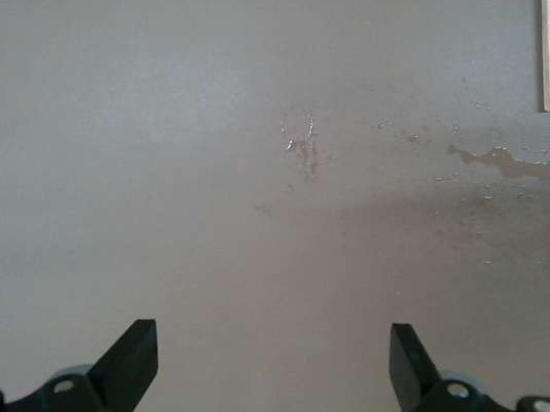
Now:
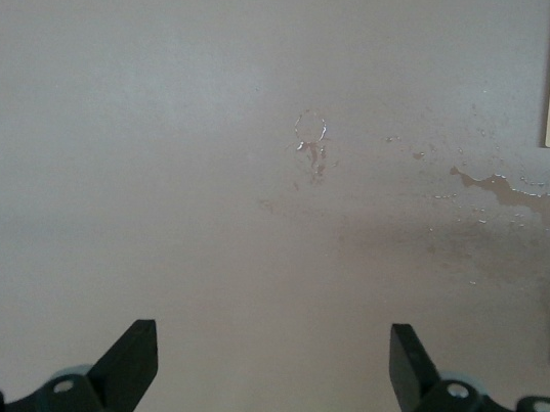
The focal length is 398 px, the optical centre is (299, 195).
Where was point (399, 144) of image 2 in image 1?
[391, 129]
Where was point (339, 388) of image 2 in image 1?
[364, 386]
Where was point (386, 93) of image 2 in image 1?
[370, 78]
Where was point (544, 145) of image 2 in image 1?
[543, 110]
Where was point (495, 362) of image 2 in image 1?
[520, 340]
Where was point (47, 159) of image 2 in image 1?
[36, 194]
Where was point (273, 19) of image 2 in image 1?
[243, 19]
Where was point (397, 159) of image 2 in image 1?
[391, 146]
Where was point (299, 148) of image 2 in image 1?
[288, 148]
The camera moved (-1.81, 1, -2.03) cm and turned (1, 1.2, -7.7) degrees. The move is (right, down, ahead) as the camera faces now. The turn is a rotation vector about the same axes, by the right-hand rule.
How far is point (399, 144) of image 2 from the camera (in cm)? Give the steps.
In image 1: (391, 129)
Lens distortion: small
Corrected for the turn = (391, 129) rotated by (-1, -1.2, 7.7) degrees = (390, 149)
Shift in x = 390 - 399 = -9 px, too small to triangulate
Estimated depth ≈ 58.2 cm
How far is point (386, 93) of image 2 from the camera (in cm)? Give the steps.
In image 1: (370, 78)
Lens distortion: small
Corrected for the turn = (370, 78) rotated by (-1, -1.2, 7.7) degrees = (376, 96)
Shift in x = 376 - 386 = -10 px
Pixels from centre = 376 - 299 = 77 px
Depth = (focal length × move right - pixels from centre × move ahead) / shift = (398 × (-1.81) - 77 × (-2.03)) / (-10) = (-720.38 - (-156.31)) / (-10) = -564.07 / (-10) = 56.4 cm
